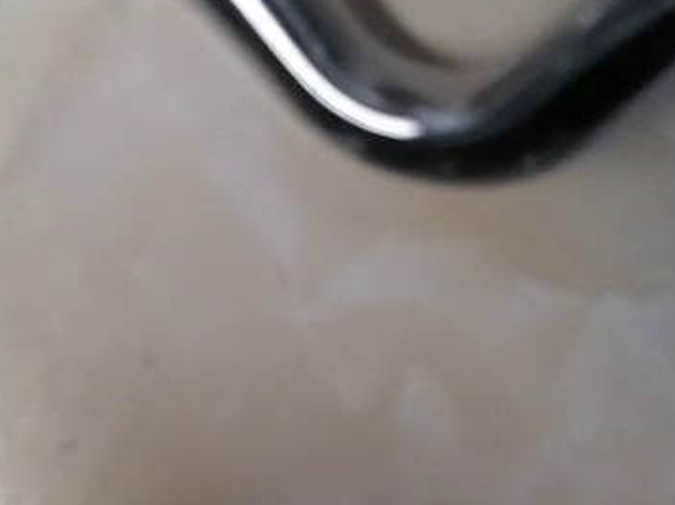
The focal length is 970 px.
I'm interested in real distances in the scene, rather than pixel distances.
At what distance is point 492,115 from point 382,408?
33 mm

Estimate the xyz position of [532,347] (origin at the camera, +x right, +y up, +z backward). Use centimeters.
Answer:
(1.9, -0.9, -9.5)

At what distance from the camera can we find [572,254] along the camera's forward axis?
94mm

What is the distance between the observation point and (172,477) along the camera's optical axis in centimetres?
9.4

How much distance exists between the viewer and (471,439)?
9.6 cm

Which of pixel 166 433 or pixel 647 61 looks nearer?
pixel 647 61

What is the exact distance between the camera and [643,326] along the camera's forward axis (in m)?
0.096

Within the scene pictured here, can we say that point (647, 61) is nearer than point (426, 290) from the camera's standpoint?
Yes

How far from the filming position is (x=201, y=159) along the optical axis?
9.0 cm

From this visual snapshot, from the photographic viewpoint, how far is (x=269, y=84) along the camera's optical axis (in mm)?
89

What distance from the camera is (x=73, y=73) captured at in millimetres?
88

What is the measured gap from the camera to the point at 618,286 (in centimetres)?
9.5

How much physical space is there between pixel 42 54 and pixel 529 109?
45mm

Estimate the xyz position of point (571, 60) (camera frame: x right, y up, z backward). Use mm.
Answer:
(17, 14, -71)

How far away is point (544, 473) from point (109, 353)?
0.147 feet

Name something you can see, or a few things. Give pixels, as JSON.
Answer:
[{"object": "case handle", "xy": [414, 94]}]

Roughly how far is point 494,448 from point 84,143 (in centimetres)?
5.0
